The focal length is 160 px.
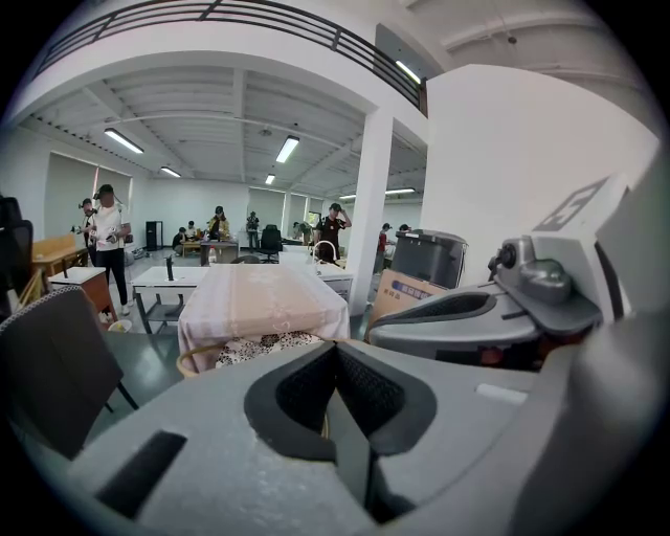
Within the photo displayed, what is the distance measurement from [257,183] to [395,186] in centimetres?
452.2

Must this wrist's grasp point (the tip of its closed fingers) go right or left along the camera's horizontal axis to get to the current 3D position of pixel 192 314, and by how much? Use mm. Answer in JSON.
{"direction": "left", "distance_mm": 465}

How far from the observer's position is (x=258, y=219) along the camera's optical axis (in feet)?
16.08

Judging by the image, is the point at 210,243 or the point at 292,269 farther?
the point at 210,243

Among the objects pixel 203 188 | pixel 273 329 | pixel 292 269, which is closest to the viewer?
pixel 273 329

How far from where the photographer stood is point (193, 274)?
1.08m

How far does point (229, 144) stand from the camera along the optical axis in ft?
8.06

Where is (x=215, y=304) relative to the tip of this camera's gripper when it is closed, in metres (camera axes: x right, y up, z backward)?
(-0.440, -0.089, -0.371)

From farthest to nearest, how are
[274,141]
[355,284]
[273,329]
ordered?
[274,141]
[355,284]
[273,329]

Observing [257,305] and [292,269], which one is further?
[292,269]

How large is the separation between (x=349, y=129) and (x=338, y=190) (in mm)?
3161

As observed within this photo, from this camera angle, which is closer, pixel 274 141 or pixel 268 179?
pixel 274 141

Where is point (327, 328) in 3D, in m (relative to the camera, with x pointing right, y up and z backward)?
(-0.033, -0.261, -0.621)

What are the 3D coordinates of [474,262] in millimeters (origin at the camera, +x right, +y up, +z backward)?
(1513, 27, -1388)

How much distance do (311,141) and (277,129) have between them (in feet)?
2.38

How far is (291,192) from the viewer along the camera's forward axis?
5058mm

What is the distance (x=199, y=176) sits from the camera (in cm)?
378.3

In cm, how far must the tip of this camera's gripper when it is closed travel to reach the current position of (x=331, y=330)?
57.0

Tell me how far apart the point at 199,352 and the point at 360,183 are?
1818 mm

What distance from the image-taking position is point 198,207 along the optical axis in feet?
13.23

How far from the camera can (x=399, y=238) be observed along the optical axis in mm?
1416

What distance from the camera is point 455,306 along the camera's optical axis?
0.11m

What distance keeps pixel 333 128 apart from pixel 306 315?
286.0 cm

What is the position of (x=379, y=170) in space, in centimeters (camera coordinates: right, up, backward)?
(45.2, 96.9, -144.5)

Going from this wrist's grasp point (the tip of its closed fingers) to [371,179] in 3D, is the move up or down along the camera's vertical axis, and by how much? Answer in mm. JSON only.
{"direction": "up", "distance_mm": 910}

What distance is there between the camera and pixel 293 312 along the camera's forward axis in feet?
1.78

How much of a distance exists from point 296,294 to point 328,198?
5.28m
